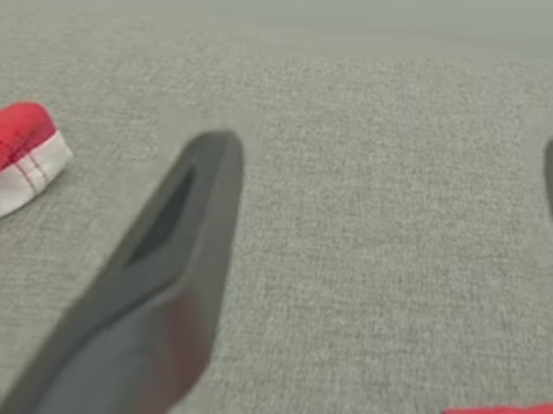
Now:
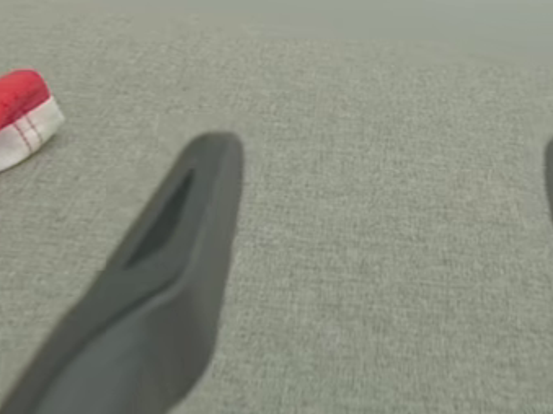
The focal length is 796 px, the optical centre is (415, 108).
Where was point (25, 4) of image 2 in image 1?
[31, 11]
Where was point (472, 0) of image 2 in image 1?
out of view
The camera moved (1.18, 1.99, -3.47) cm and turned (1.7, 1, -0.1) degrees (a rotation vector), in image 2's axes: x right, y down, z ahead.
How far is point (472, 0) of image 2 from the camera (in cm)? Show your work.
In image 1: out of view, so can't triangulate
Depth ≈ 72.4 cm
